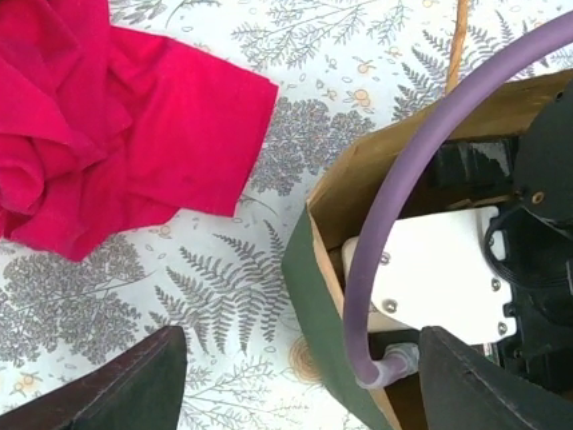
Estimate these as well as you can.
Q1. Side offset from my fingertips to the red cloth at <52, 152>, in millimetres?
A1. It comes to 179 millimetres to the left.

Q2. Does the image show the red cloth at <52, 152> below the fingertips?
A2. No.

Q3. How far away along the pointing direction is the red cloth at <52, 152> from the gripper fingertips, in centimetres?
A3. The red cloth at <52, 152>: 22.8 centimetres.

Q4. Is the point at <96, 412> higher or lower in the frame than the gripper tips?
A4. The point at <96, 412> is lower in the frame.

